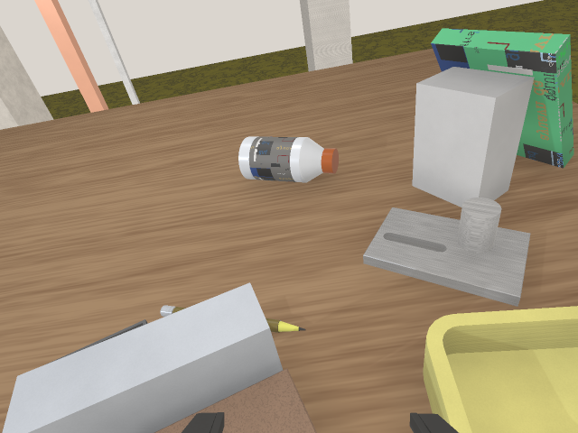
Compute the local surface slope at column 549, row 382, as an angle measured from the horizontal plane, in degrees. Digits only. 0
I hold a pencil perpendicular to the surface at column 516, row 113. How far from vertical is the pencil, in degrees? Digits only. 90
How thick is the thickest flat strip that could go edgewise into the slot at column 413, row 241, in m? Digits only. 0.011
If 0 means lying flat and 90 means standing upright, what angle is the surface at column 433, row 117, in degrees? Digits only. 90
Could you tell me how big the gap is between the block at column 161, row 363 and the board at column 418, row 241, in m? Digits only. 0.121
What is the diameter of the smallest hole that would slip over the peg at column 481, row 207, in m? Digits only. 0.028
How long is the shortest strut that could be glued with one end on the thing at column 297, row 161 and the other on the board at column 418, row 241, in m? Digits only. 0.089
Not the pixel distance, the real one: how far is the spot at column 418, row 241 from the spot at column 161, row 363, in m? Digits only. 0.243
